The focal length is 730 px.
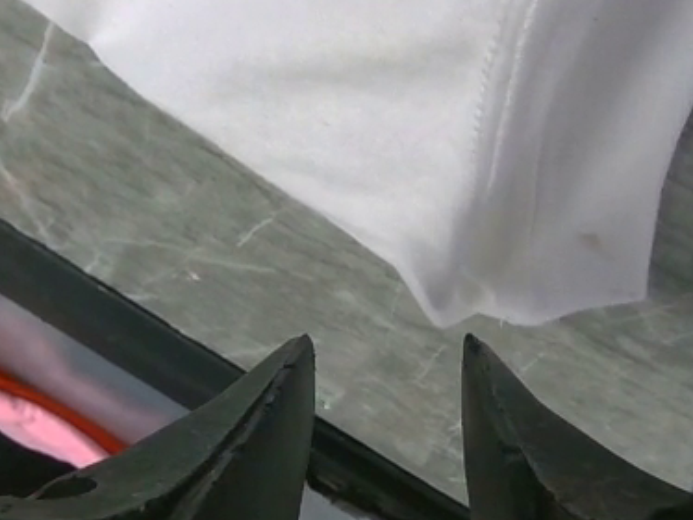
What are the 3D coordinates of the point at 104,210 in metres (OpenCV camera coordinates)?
(-0.089, -0.018, 0.278)

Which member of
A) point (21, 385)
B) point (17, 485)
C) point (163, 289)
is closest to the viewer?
point (163, 289)

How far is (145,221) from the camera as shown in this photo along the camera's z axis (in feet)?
0.871

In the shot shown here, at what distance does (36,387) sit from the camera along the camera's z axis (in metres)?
0.719

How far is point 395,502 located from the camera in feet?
1.213

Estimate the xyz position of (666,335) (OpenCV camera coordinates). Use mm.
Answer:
(73, 17, 161)

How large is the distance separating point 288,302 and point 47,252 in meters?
0.156

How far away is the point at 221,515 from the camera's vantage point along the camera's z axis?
0.082m

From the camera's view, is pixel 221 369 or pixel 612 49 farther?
pixel 221 369

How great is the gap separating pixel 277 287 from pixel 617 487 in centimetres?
18.7

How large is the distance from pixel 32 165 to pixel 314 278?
0.123 metres

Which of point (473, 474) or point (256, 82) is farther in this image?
point (256, 82)

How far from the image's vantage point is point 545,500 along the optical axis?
6.9 cm

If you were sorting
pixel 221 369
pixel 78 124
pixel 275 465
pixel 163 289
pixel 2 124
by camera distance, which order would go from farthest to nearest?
pixel 221 369
pixel 163 289
pixel 2 124
pixel 78 124
pixel 275 465

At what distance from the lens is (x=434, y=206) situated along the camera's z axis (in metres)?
0.139

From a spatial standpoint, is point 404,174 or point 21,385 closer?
point 404,174

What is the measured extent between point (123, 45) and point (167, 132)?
0.047 m

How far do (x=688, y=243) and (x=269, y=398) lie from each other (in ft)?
0.280

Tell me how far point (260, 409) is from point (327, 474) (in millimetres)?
303

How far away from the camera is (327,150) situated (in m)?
0.142

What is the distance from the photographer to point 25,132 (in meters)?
0.258

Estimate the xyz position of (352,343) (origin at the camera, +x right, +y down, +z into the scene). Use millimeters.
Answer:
(3, 29, 256)

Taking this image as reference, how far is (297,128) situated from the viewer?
14.1 cm
